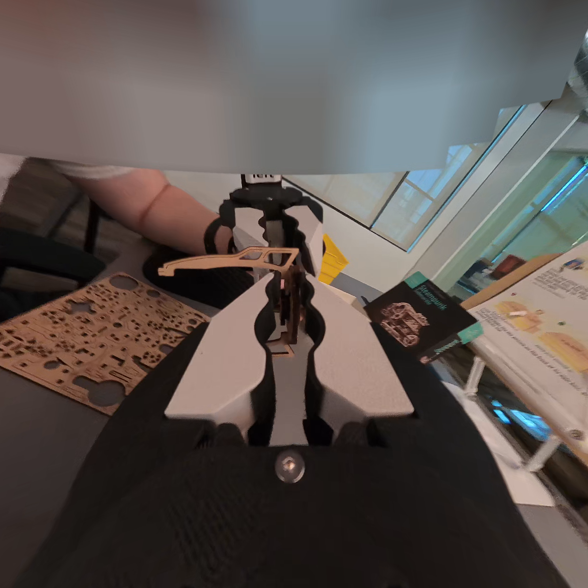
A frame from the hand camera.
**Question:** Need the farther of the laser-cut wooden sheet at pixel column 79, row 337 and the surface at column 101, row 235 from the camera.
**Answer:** The surface at column 101, row 235

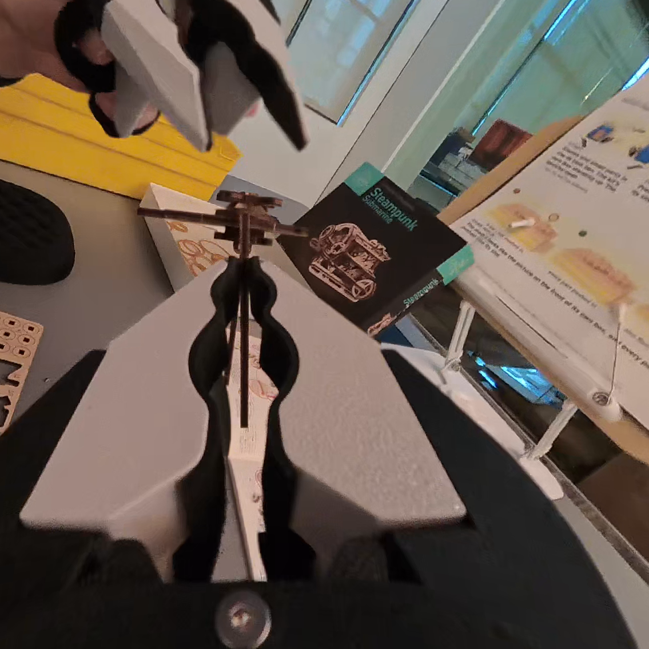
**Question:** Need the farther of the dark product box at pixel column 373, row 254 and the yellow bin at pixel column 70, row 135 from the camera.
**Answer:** The dark product box

